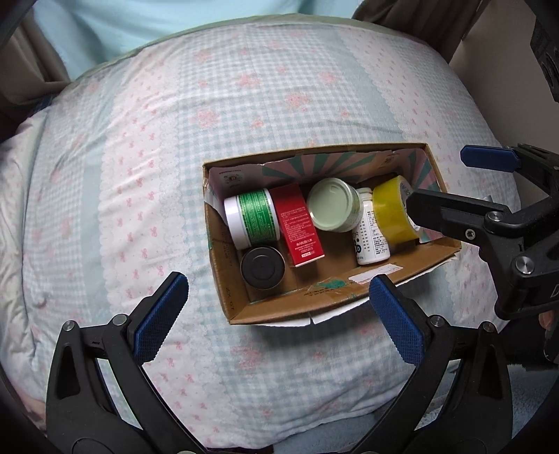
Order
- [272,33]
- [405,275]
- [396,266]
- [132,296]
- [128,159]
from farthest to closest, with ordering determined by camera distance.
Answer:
[272,33] > [128,159] > [132,296] > [396,266] > [405,275]

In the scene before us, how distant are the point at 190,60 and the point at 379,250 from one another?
21.69 inches

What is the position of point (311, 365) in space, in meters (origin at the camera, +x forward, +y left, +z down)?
(0.258, -0.048, 0.223)

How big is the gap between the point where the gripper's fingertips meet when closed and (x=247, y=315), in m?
0.103

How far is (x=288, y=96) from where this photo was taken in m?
0.365

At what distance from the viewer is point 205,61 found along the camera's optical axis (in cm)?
38.3

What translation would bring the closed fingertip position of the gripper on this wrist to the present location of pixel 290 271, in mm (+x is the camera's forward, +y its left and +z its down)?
(163, -16, 46)

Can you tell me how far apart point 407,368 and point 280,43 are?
2.438ft

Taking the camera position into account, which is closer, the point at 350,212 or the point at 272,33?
the point at 350,212

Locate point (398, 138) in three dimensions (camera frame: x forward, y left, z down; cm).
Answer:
(36.4, -23.7, -15.2)

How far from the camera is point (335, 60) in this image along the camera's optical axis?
1.324 feet

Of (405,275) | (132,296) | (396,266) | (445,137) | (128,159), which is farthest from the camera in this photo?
(445,137)

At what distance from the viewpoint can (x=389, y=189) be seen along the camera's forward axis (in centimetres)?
26.4

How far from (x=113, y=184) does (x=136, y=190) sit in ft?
0.205

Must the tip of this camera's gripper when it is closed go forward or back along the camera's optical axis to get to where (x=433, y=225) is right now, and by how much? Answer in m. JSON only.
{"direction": "back", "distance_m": 0.047}

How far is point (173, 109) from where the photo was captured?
34.7 centimetres

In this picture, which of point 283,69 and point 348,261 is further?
point 283,69

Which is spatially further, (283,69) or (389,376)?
(283,69)

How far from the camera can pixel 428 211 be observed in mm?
85

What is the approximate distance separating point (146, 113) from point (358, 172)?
416 mm

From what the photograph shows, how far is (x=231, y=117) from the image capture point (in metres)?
0.348

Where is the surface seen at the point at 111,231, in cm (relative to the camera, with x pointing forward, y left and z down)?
(28.9, 29.1, 2.9)

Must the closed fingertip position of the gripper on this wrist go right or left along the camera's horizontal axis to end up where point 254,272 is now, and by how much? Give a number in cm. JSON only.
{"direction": "left", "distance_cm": 2.9}

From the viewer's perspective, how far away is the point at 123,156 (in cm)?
32.1

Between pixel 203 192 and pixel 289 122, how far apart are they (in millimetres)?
217

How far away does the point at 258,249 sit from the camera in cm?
25.4

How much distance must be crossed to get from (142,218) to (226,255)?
175 millimetres
